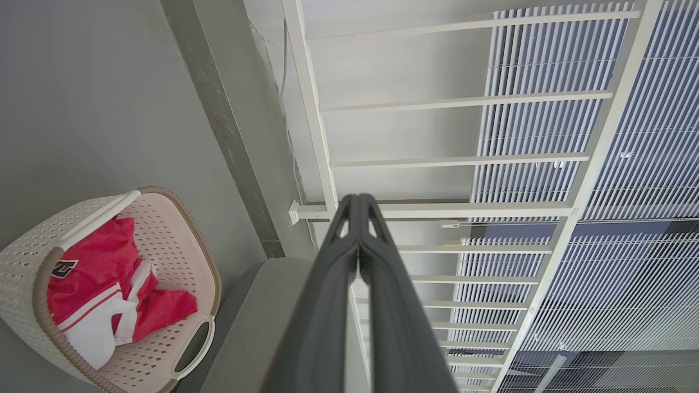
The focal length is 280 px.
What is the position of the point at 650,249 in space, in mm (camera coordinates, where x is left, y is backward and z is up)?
(-1250, -1083, -221)

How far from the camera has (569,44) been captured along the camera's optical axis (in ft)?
2.272

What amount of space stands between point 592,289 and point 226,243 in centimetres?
158.3

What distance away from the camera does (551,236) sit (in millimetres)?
1058

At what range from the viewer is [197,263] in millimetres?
507

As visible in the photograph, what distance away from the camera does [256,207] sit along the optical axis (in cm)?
87.3

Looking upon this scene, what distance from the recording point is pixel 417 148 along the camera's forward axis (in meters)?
1.124

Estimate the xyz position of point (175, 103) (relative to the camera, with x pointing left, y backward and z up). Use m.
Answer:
(0.392, -0.597, 0.209)

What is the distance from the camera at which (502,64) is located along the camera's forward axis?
749 millimetres

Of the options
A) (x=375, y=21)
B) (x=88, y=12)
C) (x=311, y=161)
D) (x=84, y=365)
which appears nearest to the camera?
(x=84, y=365)

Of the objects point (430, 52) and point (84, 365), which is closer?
point (84, 365)

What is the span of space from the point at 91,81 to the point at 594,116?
118.5 centimetres

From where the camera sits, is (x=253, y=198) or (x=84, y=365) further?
(x=253, y=198)

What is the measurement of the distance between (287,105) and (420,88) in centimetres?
49.7

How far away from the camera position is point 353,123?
1.084 m

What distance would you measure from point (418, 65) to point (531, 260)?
0.910 m

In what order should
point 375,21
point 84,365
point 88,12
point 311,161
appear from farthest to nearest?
point 311,161
point 375,21
point 88,12
point 84,365

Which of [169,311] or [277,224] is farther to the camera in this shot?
[277,224]

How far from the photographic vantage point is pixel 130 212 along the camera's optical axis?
427 mm

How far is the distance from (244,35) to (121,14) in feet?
1.113

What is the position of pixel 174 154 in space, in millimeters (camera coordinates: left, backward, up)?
(389, -596, 94)

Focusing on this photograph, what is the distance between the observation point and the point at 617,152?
0.908 m

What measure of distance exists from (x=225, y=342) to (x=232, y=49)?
0.711m
